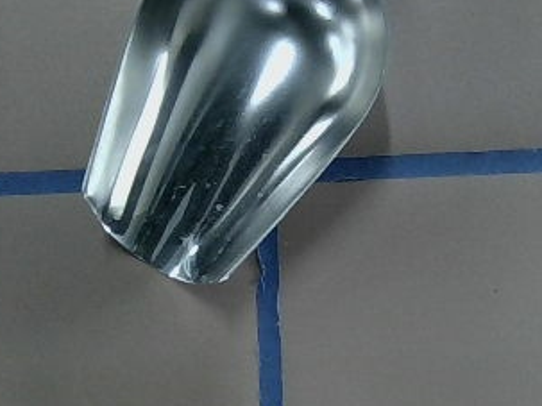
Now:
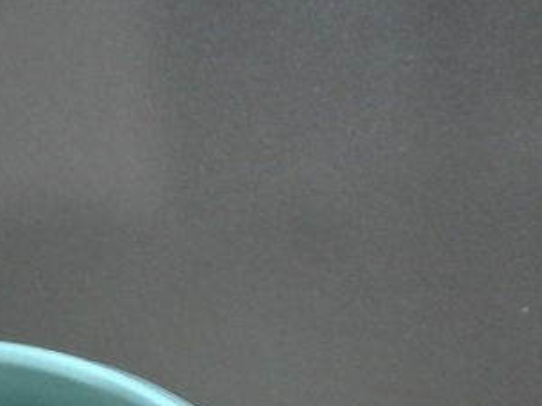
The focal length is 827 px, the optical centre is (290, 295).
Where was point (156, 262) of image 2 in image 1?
out of view
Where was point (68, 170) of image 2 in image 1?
out of view
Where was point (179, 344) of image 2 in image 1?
out of view
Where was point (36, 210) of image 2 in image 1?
out of view
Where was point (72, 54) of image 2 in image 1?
out of view
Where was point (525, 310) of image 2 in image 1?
out of view
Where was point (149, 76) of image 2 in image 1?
out of view
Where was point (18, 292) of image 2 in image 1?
out of view
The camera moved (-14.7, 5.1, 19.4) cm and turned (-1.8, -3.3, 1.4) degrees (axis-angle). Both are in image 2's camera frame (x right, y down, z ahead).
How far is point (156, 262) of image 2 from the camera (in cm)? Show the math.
Same point in image 1: out of view, so can't triangulate
Depth ≈ 18.3 cm
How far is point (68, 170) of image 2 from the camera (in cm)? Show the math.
Same point in image 1: out of view, so can't triangulate
Depth ≈ 18.4 cm
